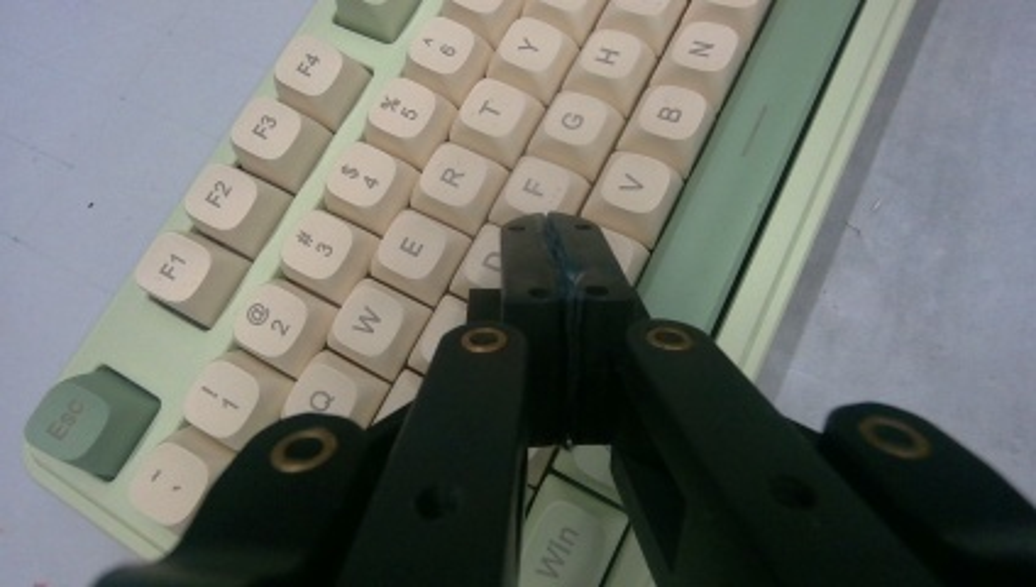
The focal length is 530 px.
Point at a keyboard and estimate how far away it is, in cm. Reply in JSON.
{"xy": [514, 160], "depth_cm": 12.4}
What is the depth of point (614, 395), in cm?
8.6
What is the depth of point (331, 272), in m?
0.115
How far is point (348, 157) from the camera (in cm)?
12.2
